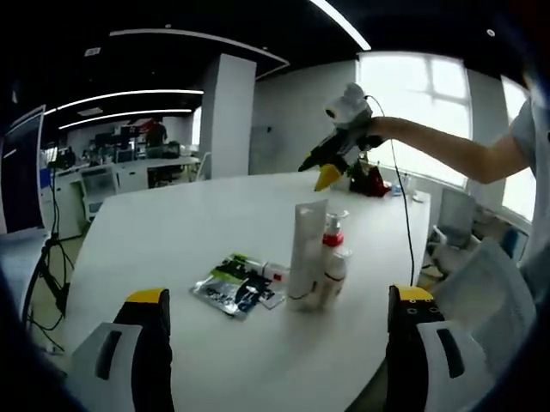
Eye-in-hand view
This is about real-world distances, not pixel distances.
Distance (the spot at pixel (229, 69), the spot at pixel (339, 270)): 324.3 cm.
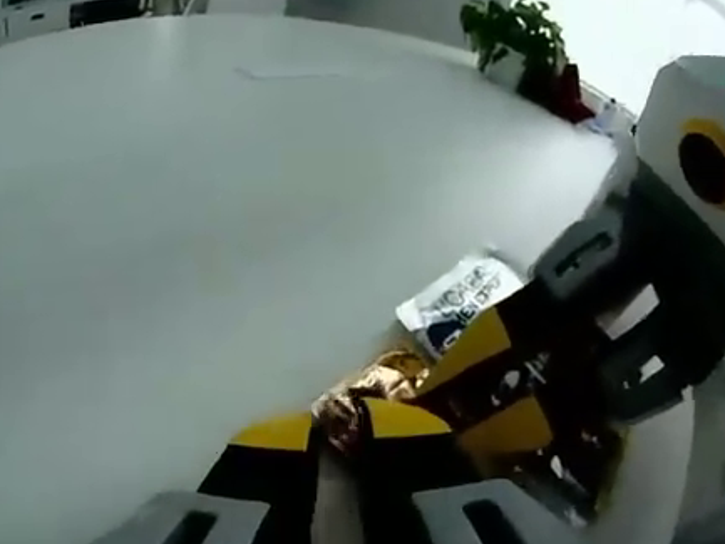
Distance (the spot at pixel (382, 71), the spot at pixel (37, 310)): 61.6 cm.
